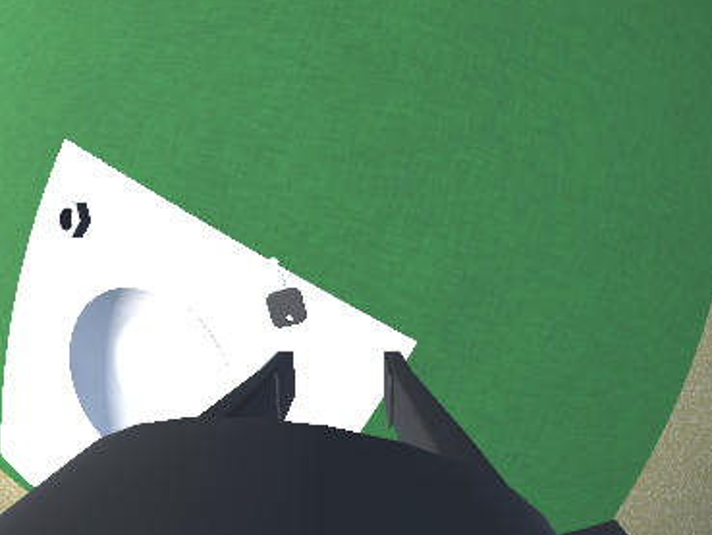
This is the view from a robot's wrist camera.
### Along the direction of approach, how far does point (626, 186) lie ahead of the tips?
2.5 in

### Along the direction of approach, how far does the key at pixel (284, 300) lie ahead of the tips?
2.6 in

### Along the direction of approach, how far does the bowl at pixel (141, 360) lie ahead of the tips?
2.7 in

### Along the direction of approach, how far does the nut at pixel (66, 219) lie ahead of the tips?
2.6 in

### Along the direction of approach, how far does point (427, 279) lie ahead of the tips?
2.7 in

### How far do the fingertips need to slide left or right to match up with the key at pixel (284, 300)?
1.4 in left

